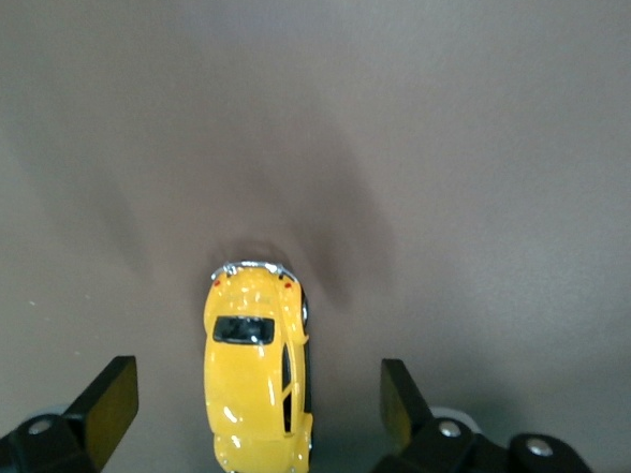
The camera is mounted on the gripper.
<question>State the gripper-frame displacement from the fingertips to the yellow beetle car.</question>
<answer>Estimate: 0.002 meters left, 0.012 meters down and 0.001 meters forward.</answer>
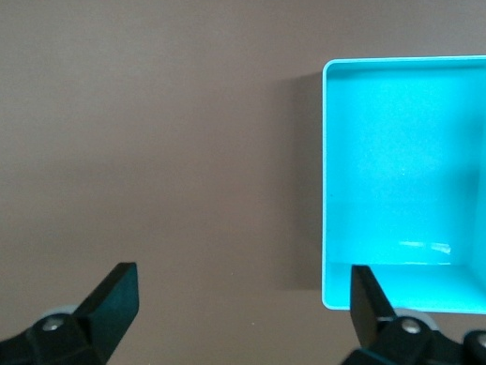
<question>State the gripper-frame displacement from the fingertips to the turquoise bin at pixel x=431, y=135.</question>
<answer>Estimate: 0.241 meters right, 0.027 meters up and 0.354 meters forward.</answer>
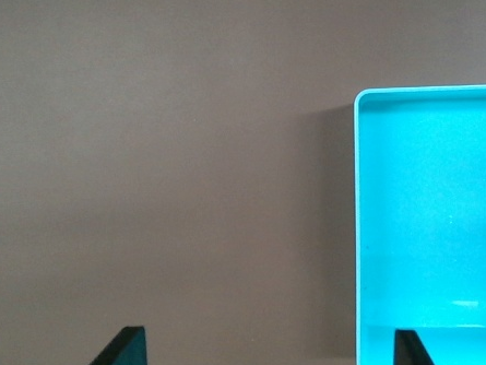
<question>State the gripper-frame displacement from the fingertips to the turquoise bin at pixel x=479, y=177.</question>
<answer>Estimate: 0.232 meters right, 0.028 meters up and 0.354 meters forward.</answer>
